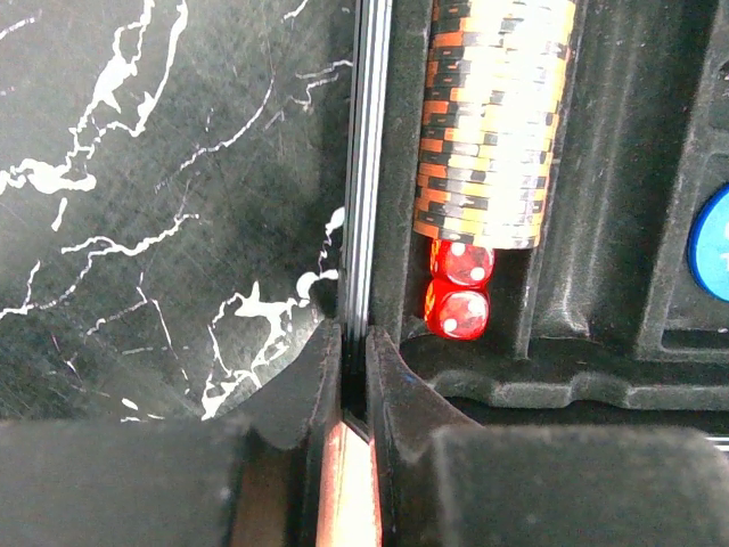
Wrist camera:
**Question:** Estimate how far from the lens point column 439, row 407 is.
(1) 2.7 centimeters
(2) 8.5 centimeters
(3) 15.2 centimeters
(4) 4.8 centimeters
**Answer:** (2)

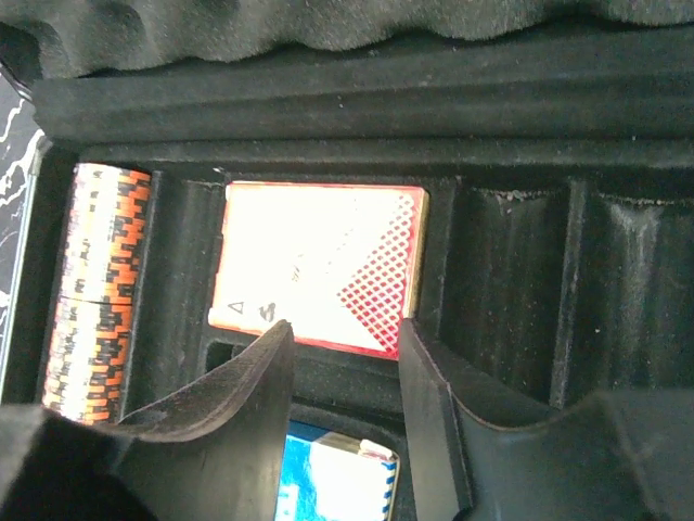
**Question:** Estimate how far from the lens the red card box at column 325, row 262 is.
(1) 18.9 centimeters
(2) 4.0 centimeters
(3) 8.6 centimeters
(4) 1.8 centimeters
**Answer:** (1)

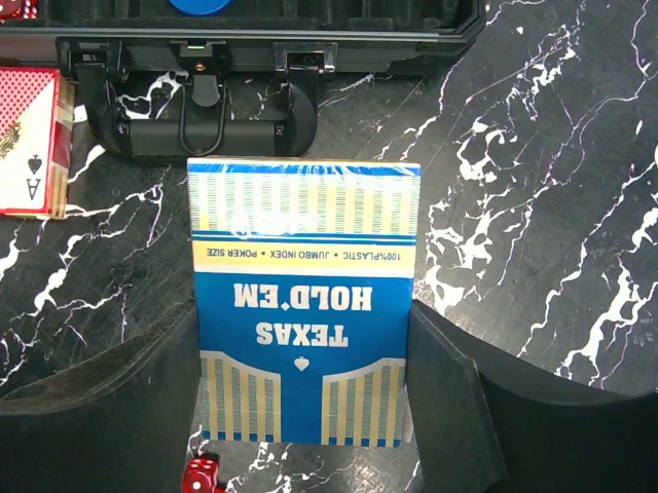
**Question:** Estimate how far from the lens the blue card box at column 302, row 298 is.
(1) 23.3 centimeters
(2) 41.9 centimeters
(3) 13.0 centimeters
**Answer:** (3)

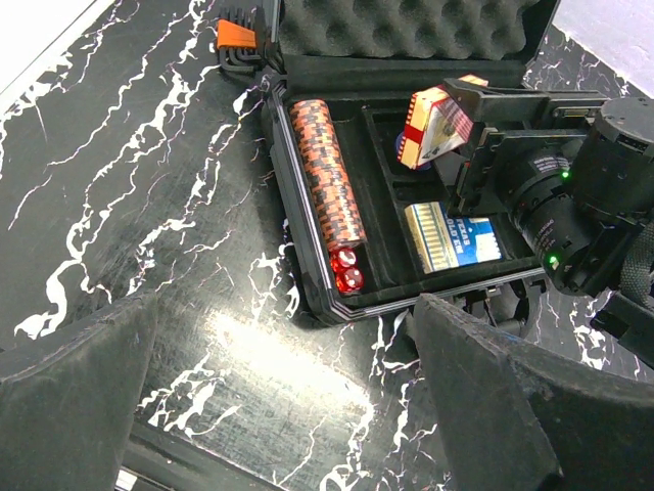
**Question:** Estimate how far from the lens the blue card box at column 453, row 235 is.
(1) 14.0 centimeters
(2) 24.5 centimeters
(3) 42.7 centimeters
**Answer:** (3)

